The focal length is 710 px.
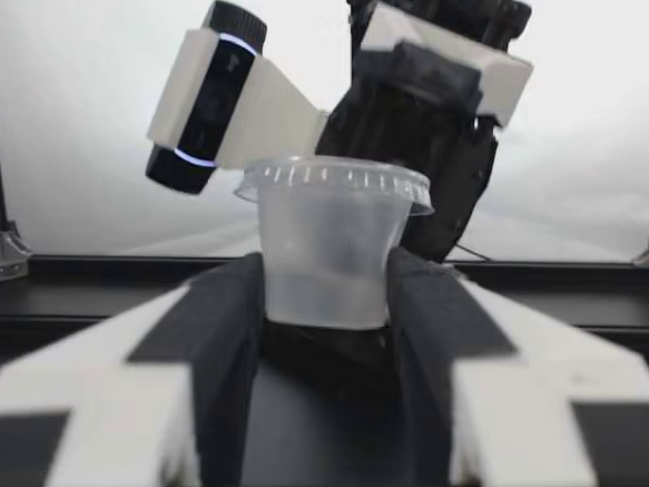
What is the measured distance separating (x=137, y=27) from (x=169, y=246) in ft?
0.897

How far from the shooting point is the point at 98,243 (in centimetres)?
91.8

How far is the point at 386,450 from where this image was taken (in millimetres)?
449

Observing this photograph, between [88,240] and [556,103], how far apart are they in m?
0.601

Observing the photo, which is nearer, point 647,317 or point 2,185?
point 647,317

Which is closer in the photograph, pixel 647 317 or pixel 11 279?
pixel 647 317

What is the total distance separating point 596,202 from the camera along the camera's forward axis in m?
0.845

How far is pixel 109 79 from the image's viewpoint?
2.782ft

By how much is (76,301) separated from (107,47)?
0.309 metres

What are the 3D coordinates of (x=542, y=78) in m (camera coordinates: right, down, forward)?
(0.252, -0.191, 0.814)

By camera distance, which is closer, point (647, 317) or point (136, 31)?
point (647, 317)

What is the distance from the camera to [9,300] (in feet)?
2.428

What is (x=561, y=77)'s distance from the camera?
80.9 cm

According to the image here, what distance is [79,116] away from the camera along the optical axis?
33.97 inches

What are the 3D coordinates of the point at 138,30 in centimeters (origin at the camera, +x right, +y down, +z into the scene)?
(-21.7, -24.8, 82.8)

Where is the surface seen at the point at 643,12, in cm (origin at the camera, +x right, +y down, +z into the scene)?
(35.2, -25.5, 77.2)

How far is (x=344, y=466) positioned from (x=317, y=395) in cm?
9.3

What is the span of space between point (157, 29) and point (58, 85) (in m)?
0.139

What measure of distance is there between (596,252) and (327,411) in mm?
502

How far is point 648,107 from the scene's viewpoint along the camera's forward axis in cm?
80.1

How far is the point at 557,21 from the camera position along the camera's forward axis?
0.791 meters
